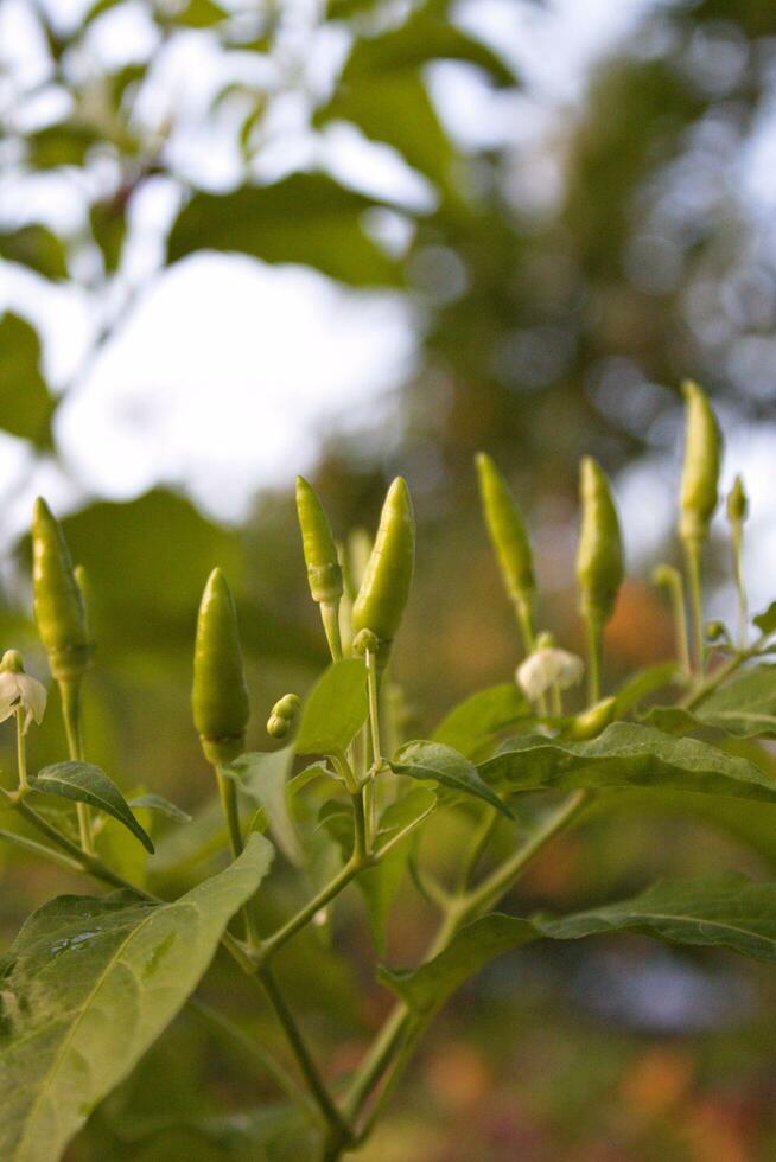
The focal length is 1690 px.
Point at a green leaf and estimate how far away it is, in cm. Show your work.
Pixel: (288, 228)
Edge pixels: (179, 216), (395, 263)
Apparent size = √((395 − 179)² + (263 − 216)²) = 221 px
Actual size ≈ 6.5 cm
Depth = focal length × actual size ÷ apparent size = 1690 × 6.5 ÷ 221 = 49.7 cm
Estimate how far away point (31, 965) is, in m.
0.27
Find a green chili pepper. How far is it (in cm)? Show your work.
Pixel: (220, 676)
Edge pixels: (215, 569), (222, 764)
Apparent size = √((222 − 215)² + (764 − 569)²) = 195 px
Actual size ≈ 3.3 cm
Depth = focal length × actual size ÷ apparent size = 1690 × 3.3 ÷ 195 = 28.6 cm
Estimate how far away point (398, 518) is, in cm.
29.8
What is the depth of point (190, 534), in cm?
52.7
